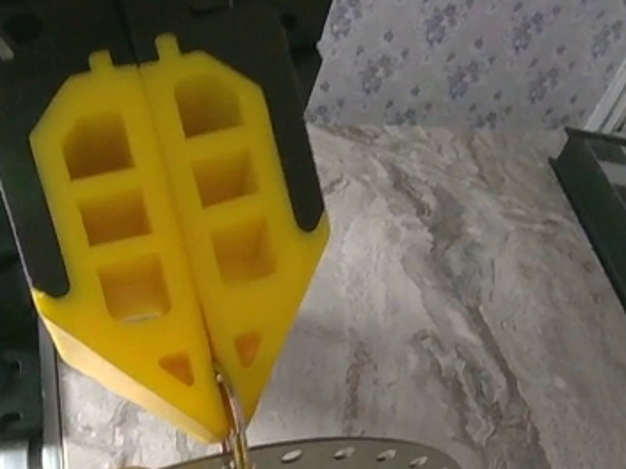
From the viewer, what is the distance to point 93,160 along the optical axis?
0.114m

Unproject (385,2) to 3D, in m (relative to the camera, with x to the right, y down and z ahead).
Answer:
(0.074, -0.243, 0.753)

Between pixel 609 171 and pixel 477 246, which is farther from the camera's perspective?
pixel 609 171

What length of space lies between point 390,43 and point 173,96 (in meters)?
0.710

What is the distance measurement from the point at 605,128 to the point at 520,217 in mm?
340

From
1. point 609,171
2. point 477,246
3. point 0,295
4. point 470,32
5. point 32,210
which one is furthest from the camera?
point 470,32

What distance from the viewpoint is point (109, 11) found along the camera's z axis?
11.6cm

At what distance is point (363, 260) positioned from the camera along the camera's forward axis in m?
0.592

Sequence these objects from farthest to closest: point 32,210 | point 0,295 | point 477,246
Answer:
point 477,246 → point 0,295 → point 32,210

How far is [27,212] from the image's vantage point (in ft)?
0.342

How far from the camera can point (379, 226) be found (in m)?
0.636

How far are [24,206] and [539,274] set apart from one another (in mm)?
589

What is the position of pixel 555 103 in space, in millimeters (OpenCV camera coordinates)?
(308, -166, 931)

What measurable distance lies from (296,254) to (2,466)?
13.18 inches

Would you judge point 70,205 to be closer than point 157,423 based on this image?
Yes

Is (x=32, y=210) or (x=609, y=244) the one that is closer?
(x=32, y=210)

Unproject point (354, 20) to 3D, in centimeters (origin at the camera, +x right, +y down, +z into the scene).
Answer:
(4.3, -22.6, 75.5)

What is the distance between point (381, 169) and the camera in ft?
2.330

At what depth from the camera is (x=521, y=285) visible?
619 millimetres

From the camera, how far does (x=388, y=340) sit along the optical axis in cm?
52.8

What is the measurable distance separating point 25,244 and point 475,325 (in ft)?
1.625

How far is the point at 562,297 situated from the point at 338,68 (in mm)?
347

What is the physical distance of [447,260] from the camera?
24.42 inches
